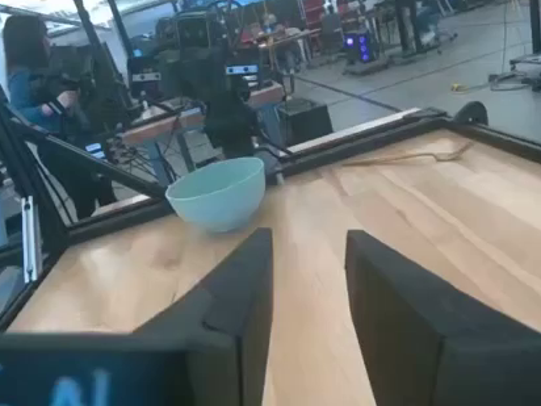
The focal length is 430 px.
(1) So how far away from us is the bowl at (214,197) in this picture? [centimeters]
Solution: 57 cm.
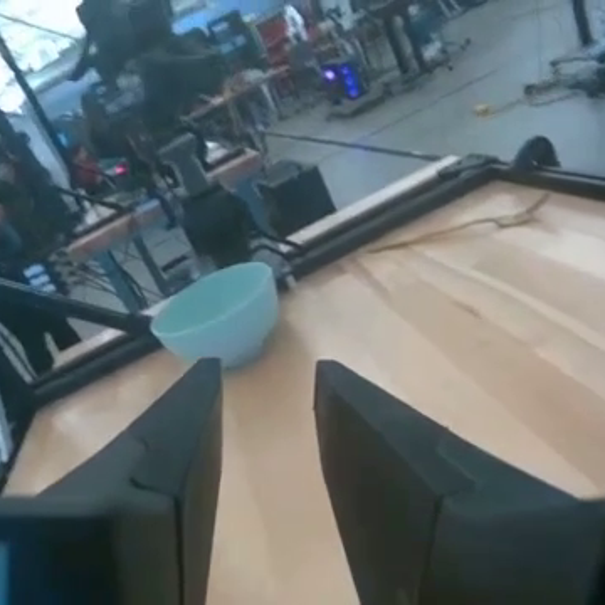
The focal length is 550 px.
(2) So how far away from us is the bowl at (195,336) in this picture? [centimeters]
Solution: 56 cm.
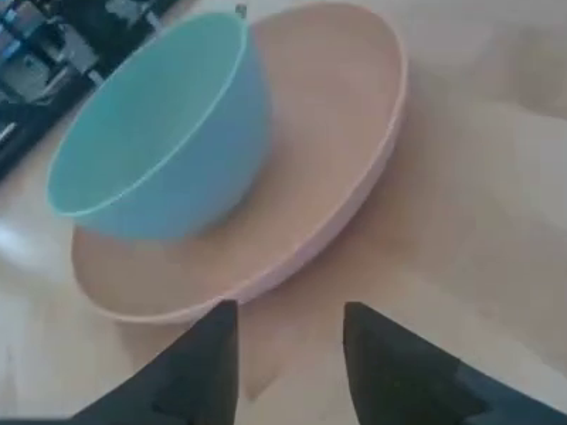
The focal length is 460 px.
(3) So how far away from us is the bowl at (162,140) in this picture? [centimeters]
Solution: 32 cm.
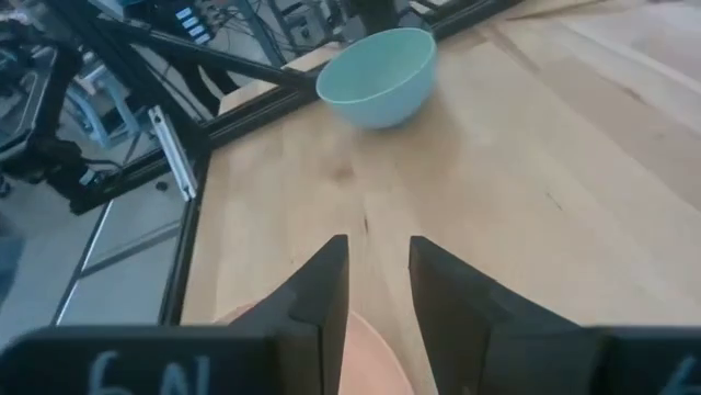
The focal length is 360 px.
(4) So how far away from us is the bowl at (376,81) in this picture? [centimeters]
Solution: 49 cm.
